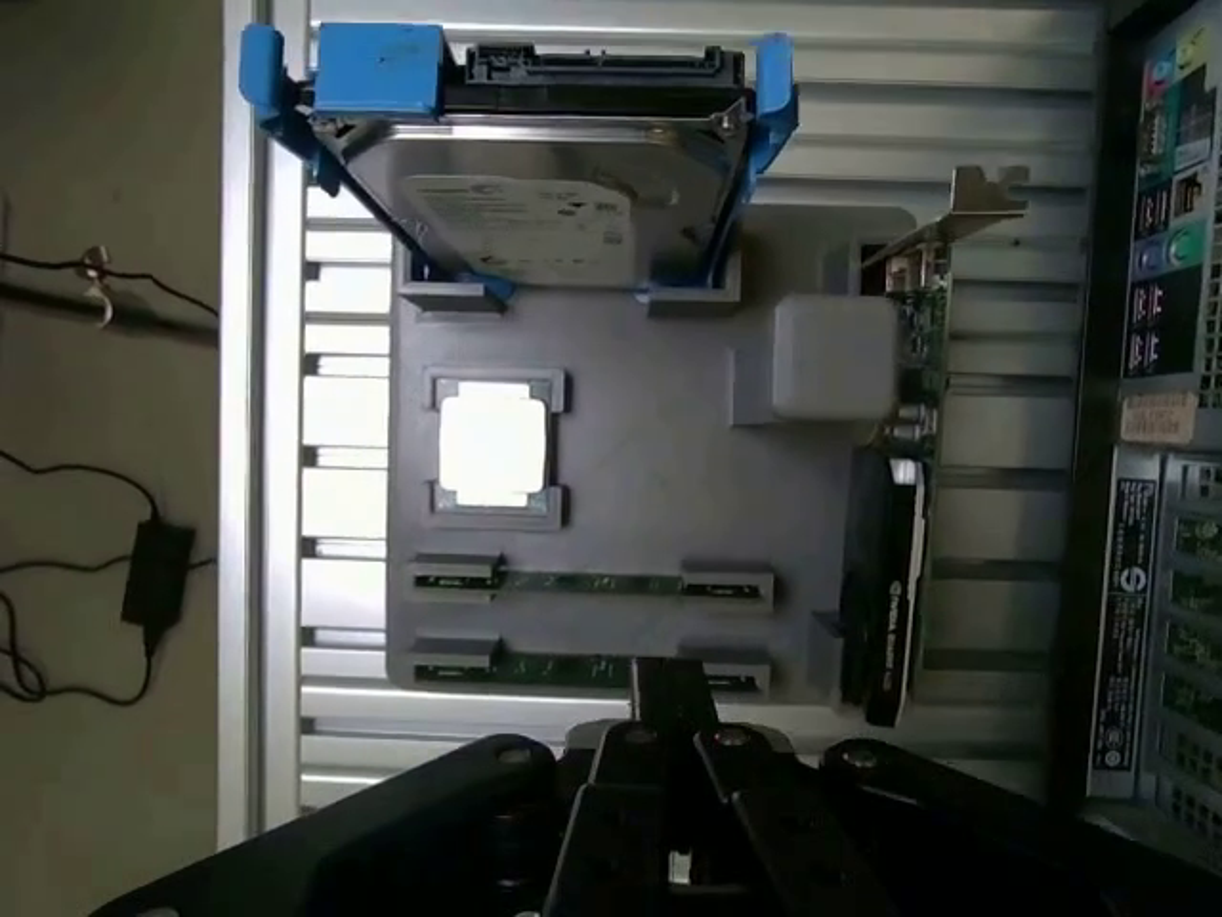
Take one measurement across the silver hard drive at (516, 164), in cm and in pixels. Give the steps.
Physical size ≈ 11.2 cm
Endpoints: (300, 158), (762, 172)
Apparent size = √((762 - 300)² + (172 - 158)²) = 462 px
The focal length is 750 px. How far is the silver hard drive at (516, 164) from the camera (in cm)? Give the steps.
Depth = focal length · physical size / apparent size = 750 · 11.2 / 462 = 18.2 cm
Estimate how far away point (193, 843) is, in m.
1.249
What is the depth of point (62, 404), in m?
1.222
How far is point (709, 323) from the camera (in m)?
0.308
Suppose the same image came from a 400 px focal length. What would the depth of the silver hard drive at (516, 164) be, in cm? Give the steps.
Depth = focal length · physical size / apparent size = 400 · 11.2 / 462 = 9.7 cm
